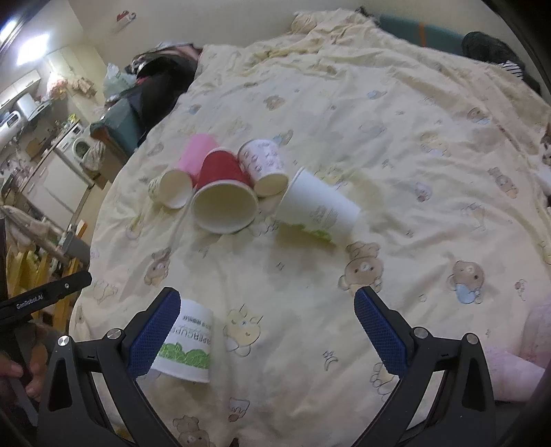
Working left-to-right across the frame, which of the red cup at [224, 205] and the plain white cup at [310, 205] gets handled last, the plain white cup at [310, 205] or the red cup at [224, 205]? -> the plain white cup
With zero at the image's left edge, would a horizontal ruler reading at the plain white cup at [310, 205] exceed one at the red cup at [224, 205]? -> yes
